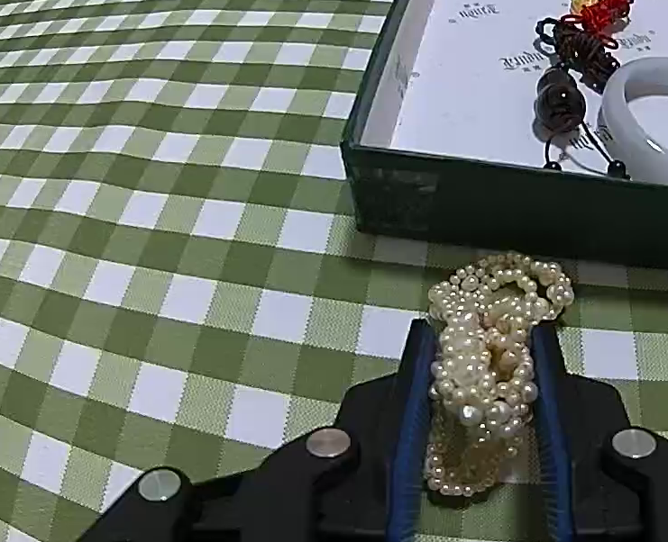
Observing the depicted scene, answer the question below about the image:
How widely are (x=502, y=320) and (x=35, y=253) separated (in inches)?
5.95

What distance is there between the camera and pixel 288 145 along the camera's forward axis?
0.608ft

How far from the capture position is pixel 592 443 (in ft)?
0.251

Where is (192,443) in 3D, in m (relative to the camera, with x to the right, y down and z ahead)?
(-0.037, 0.043, 0.131)

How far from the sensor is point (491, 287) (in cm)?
13.1

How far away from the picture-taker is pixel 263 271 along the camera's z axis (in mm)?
157

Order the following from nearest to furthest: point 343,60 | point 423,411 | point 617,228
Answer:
point 423,411 → point 617,228 → point 343,60

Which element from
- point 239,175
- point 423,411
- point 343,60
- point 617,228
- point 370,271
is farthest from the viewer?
point 343,60

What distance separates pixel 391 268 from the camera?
6.02 inches

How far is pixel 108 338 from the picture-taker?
0.494ft

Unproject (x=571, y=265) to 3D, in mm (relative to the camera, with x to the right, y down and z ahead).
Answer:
(66, -1, 146)

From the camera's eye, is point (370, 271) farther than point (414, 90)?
No

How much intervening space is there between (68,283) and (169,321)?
41 mm

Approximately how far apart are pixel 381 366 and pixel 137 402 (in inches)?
2.60

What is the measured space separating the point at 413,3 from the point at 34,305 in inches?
6.72

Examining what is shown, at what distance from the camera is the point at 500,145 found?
173mm

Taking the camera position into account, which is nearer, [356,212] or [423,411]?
[423,411]

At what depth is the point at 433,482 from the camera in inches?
4.43

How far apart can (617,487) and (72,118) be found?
0.228 meters

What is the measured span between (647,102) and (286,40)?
0.497 feet

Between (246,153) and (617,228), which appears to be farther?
(246,153)

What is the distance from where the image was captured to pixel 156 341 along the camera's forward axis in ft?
0.487

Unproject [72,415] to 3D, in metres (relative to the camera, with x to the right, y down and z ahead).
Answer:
(-0.074, 0.041, 0.138)
